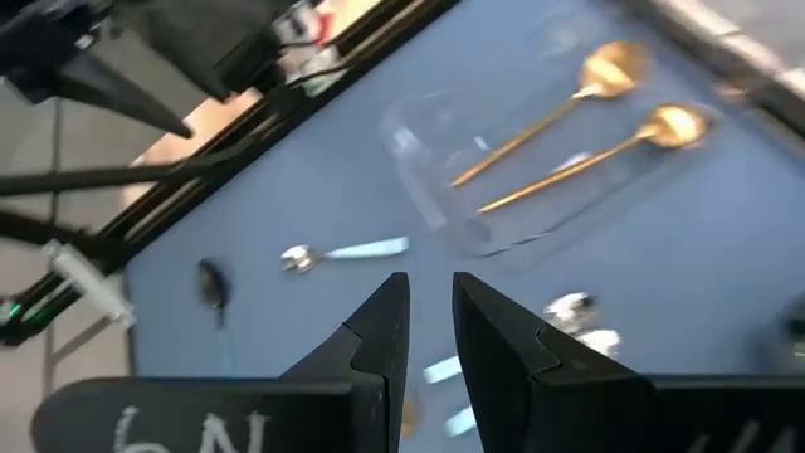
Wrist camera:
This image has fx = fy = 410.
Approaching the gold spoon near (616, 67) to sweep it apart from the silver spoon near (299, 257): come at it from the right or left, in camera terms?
left

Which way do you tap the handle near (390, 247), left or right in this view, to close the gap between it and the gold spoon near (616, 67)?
right

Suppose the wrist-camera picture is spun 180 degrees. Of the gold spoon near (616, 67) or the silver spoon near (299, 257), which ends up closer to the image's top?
the silver spoon

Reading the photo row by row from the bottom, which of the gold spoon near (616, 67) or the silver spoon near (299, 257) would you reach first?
the silver spoon

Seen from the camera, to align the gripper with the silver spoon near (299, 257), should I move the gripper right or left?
left

